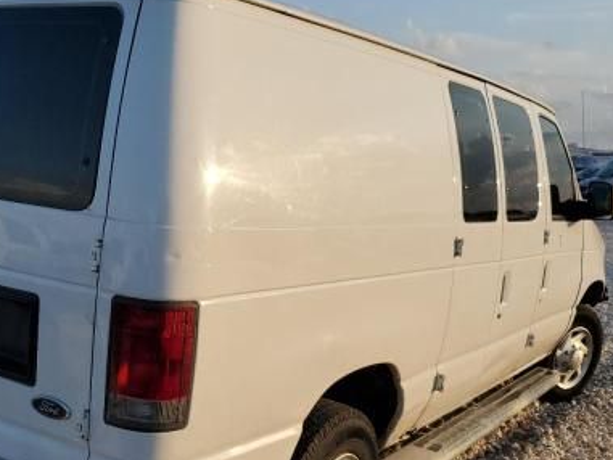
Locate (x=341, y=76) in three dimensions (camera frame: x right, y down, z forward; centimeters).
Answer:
(13, -56, 295)

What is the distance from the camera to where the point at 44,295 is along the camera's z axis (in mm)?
2345

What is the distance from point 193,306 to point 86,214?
42 cm

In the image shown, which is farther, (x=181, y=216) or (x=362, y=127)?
(x=362, y=127)

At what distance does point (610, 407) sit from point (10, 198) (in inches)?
207

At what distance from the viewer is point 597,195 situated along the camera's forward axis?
201 inches

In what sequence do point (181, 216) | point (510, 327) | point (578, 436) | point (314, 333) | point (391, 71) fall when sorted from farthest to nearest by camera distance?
1. point (578, 436)
2. point (510, 327)
3. point (391, 71)
4. point (314, 333)
5. point (181, 216)

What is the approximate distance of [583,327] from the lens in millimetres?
6260

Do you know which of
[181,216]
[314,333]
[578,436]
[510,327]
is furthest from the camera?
[578,436]

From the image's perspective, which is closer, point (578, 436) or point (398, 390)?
point (398, 390)

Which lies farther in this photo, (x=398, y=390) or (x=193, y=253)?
(x=398, y=390)

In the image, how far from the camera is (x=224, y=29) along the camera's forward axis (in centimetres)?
244

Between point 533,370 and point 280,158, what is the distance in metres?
3.73

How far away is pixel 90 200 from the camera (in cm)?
228

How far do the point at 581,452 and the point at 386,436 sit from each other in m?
2.28

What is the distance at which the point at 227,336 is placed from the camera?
2368 mm

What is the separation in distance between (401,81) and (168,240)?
1.52 m

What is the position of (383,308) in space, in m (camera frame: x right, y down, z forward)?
(0.30, 0.31, 3.12)

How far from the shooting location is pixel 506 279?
4284 mm

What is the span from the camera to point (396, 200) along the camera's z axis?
317cm

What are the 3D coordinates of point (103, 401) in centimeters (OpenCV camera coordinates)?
(-59, 50, 226)

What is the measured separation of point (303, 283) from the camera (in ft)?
8.74

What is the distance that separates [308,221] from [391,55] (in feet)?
3.25
